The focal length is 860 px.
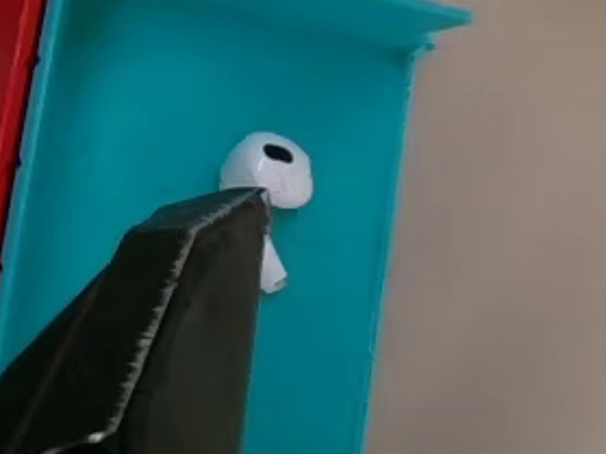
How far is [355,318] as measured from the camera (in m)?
0.169

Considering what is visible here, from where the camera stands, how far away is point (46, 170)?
154 millimetres

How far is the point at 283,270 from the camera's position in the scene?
0.163m

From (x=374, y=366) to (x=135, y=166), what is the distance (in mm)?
59

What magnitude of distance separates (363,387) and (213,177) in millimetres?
49

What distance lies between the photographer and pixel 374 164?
17.1 cm

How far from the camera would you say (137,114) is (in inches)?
6.27

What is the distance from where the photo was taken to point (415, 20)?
0.522 feet

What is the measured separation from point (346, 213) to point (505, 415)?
0.051 meters

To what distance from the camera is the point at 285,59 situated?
16.7cm

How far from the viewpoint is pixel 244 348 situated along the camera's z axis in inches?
3.56

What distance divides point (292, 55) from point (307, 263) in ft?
0.133

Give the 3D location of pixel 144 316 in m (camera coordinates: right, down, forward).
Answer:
(-0.012, 0.007, 0.070)

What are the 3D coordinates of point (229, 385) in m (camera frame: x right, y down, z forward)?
(-0.007, 0.015, 0.083)

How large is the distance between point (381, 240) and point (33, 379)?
0.359ft

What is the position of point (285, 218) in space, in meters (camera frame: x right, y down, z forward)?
(-0.003, -0.002, 0.167)

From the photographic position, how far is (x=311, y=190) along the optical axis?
0.163m
